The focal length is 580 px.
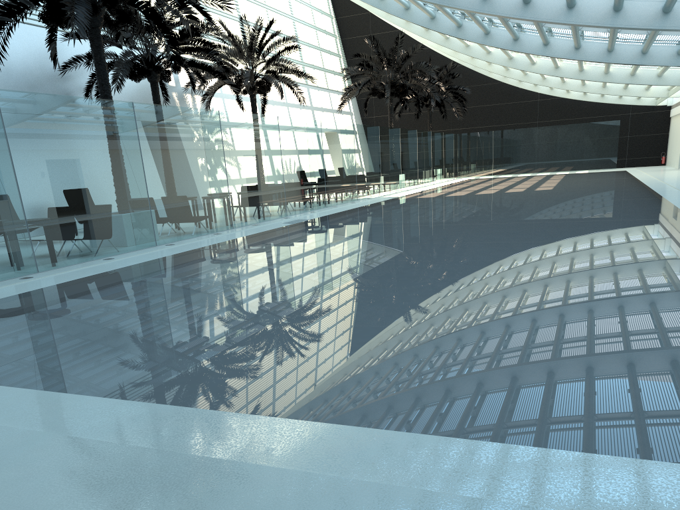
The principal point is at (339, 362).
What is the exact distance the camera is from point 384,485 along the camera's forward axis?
8.02 ft

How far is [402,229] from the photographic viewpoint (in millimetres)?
11911

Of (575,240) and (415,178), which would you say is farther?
(415,178)

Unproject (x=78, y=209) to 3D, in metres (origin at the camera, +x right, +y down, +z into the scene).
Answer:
(-4.39, -2.57, 9.73)

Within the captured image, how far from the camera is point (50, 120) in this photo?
9118 mm

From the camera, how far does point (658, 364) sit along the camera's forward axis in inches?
145

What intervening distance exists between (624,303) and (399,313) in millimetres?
1997

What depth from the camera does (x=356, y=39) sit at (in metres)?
38.1

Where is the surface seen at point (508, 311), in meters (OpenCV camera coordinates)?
(1.51, -0.46, 5.19)

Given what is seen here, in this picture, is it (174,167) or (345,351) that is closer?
(345,351)

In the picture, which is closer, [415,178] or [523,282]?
[523,282]

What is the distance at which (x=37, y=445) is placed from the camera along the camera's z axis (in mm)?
3048

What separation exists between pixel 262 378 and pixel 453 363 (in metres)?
1.30

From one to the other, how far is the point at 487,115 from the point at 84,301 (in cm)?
3541

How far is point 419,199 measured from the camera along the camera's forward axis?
2043cm

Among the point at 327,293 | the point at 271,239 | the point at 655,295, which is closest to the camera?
the point at 655,295

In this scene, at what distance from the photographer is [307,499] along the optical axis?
2.39 m

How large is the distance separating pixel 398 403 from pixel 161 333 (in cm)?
275

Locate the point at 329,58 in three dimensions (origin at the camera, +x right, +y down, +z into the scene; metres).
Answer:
(-0.64, -19.05, 36.20)

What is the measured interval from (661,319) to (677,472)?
2583 millimetres

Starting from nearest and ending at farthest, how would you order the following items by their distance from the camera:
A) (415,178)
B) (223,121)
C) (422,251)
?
(422,251)
(223,121)
(415,178)

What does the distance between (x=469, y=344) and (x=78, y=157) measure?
821 cm

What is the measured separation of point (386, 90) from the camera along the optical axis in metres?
26.7
